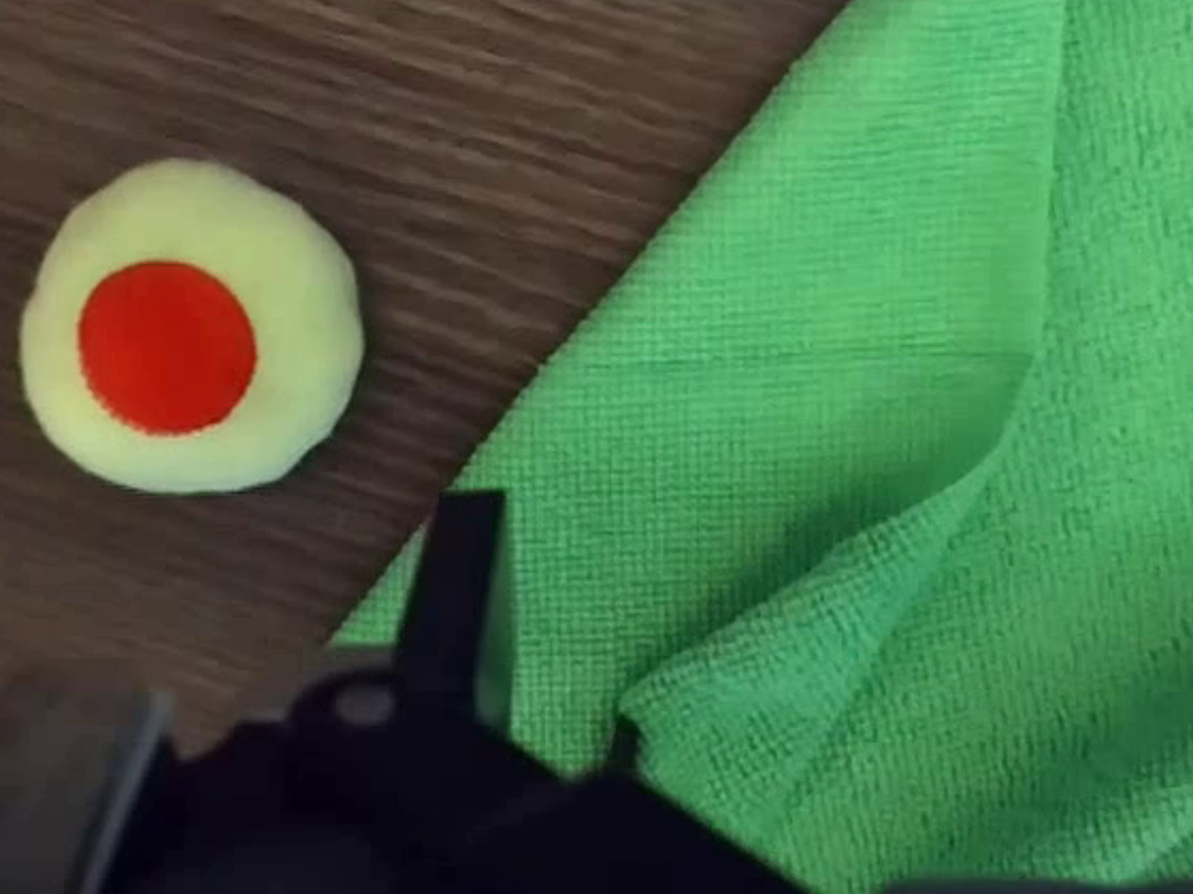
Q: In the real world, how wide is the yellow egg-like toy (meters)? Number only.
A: 0.053
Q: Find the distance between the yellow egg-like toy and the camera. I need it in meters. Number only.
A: 0.250
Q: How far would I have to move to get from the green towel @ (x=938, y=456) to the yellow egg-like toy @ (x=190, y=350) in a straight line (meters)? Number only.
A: 0.125
